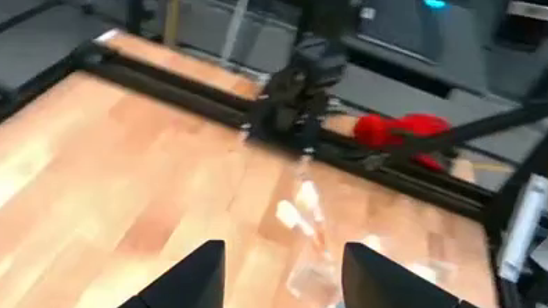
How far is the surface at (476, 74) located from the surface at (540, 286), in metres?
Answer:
0.503 metres.
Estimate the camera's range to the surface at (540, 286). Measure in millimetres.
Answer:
747 millimetres.
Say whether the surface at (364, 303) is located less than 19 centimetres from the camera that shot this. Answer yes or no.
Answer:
Yes.
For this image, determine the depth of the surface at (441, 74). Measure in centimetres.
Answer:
101.6 centimetres.
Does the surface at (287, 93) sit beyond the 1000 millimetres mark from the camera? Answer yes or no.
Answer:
No.
